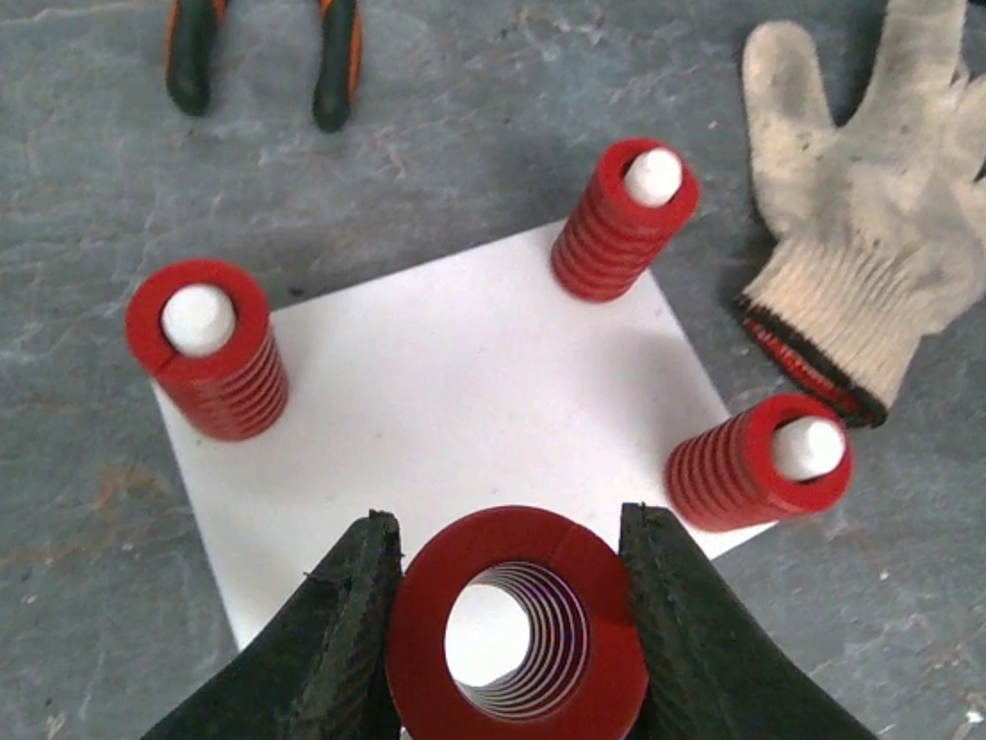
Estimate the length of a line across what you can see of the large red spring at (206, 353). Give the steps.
Actual span ≈ 2.8 cm
Endpoints: (165, 390), (266, 303)
Span in the image = sqrt((266 - 165)^2 + (390 - 303)^2) = 133 px
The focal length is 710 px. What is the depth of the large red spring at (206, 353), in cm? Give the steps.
Depth = focal length * actual span / span in the image = 710 * 2.8 / 133 = 14.9 cm
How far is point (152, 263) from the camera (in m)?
0.220
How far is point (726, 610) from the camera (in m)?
0.071
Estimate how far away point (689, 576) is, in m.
0.077
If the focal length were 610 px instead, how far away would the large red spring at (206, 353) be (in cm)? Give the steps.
Depth = focal length * actual span / span in the image = 610 * 2.8 / 133 = 12.8 cm
